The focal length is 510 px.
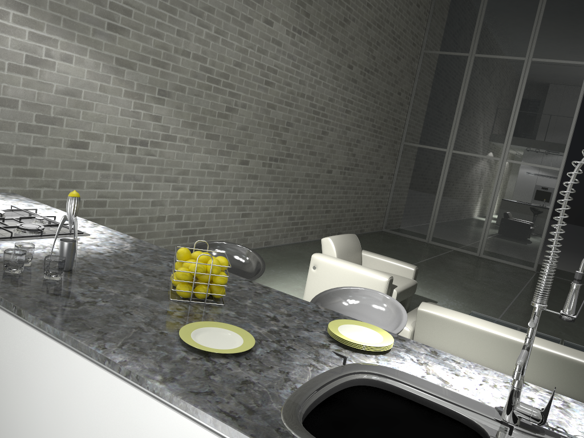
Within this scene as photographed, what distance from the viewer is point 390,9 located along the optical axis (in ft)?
29.9

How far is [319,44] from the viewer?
24.1 ft

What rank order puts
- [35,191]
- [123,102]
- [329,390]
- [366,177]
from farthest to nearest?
[366,177] > [123,102] > [35,191] > [329,390]

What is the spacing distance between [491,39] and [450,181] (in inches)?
115

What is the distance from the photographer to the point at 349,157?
9.11 m

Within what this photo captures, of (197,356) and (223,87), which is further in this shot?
(223,87)

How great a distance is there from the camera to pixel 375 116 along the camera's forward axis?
9.65 metres

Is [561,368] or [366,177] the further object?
[366,177]

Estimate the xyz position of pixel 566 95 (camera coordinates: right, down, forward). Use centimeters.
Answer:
(514, -232, 949)

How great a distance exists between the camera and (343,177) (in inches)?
357

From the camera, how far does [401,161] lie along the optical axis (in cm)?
1116

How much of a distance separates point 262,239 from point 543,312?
12.8 ft

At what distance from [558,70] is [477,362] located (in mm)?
8320

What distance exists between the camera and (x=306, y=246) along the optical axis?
8055 millimetres

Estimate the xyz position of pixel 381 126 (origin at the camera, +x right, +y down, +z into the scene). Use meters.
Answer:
(1.77, -1.82, 10.01)

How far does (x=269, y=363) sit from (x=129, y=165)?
398 centimetres

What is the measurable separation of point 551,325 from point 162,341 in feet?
19.5

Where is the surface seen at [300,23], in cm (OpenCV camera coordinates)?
(11, -264, 681)

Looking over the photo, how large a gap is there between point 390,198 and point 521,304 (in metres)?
4.79

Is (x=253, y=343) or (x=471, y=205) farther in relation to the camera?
(x=471, y=205)

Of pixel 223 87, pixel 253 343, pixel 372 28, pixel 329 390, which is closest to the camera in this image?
pixel 329 390

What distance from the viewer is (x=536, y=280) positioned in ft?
29.2

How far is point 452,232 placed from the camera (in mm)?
10645
